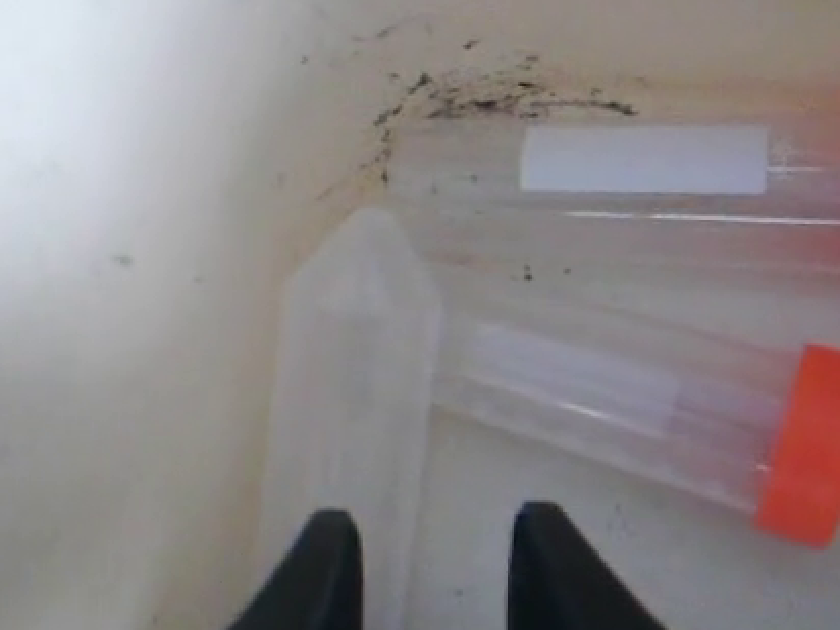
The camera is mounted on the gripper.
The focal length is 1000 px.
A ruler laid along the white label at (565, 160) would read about 48 mm.
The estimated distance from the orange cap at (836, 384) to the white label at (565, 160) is 67 mm.
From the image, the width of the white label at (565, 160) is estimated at 13 mm.
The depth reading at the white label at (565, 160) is 202 mm.
